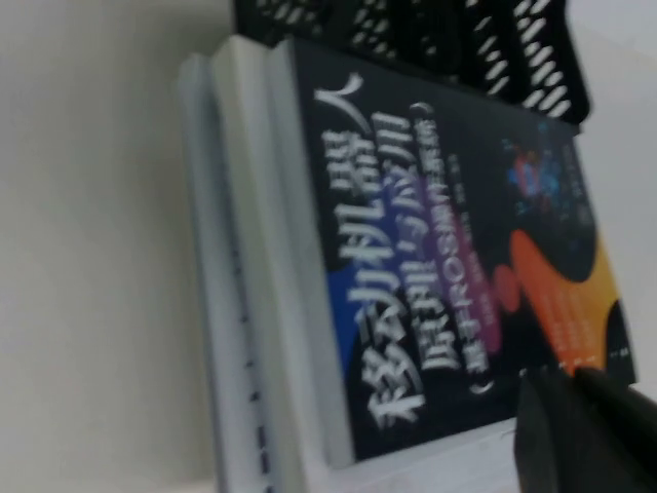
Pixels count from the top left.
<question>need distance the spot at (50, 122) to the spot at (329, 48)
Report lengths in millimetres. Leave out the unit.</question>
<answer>144</answer>
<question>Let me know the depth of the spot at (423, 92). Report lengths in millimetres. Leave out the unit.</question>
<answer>329</answer>
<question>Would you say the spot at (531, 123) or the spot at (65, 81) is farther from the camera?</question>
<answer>spot at (531, 123)</answer>
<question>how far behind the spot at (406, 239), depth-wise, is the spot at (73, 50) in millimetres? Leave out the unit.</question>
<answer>52</answer>
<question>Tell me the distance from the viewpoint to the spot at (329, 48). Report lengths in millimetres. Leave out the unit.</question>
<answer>288</answer>
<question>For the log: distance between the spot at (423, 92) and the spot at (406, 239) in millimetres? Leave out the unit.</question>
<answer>93</answer>
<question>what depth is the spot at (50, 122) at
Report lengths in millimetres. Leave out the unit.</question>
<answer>313</answer>
